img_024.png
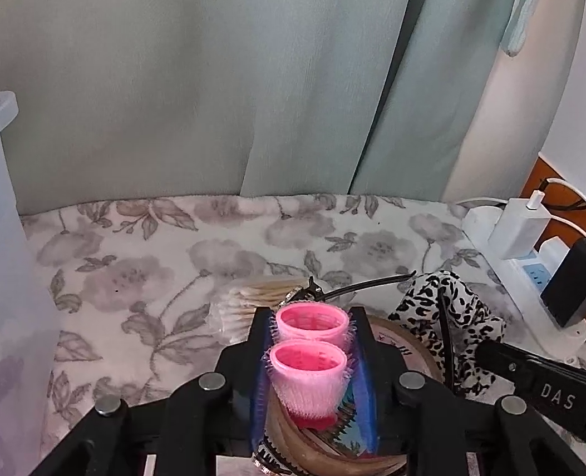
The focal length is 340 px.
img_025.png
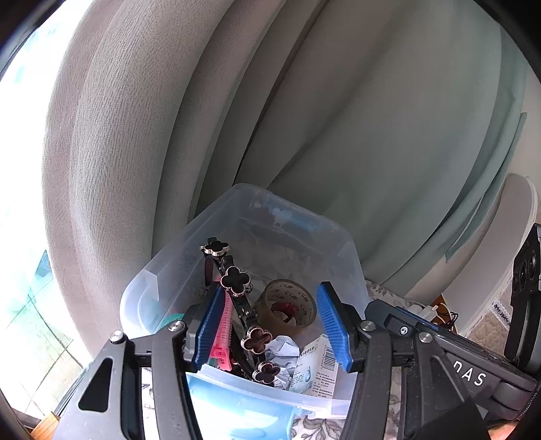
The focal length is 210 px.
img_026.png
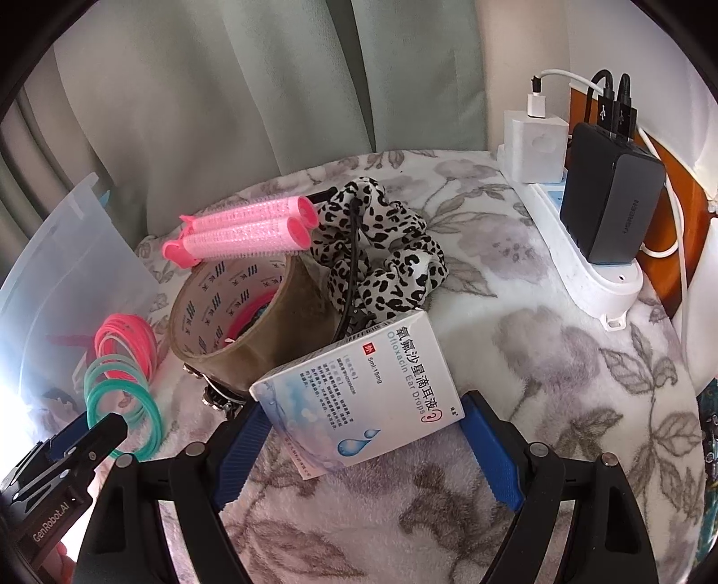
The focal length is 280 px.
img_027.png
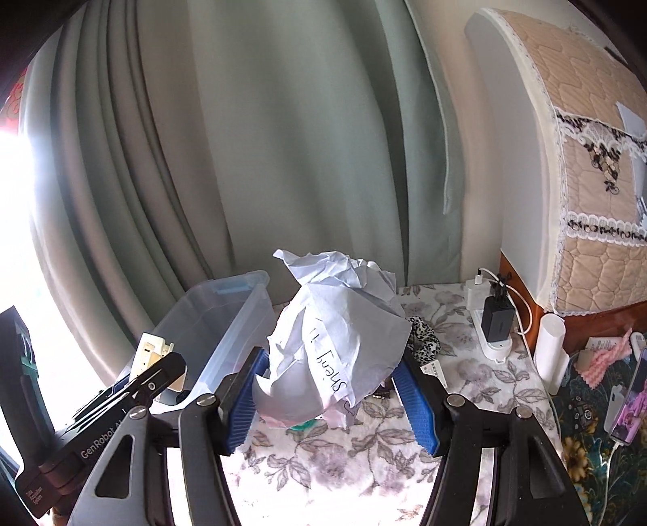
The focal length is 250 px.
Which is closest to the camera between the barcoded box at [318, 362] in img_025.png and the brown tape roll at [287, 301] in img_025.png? Going with the barcoded box.
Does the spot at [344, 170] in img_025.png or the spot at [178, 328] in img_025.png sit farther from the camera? The spot at [344, 170] in img_025.png, by depth.
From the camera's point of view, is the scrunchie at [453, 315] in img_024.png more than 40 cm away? no
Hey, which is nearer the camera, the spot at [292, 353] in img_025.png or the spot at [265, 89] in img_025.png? Pretty sure it's the spot at [292, 353] in img_025.png.
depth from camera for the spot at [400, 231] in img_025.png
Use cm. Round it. That's 41 cm.
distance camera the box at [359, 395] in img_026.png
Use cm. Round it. 9 cm or so.
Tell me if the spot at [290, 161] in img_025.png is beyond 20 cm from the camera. yes
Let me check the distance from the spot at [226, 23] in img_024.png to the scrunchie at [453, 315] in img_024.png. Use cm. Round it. It's about 26 cm.
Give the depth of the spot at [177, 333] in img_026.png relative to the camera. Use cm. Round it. The camera is 12 cm from the spot at [177, 333] in img_026.png.
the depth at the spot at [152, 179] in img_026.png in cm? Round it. About 26 cm from the camera.
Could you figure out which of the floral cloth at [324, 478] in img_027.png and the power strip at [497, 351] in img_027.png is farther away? That would be the power strip.
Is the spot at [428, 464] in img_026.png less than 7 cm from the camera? no
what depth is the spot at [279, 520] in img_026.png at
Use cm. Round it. I'd estimate 10 cm.
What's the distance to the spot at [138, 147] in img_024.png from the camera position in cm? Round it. 27 cm or so.
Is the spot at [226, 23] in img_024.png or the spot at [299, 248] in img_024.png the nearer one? Looks like the spot at [226, 23] in img_024.png.
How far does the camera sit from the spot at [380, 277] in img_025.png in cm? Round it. Close to 49 cm.
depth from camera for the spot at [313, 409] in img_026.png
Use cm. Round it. Somewhere near 9 cm.
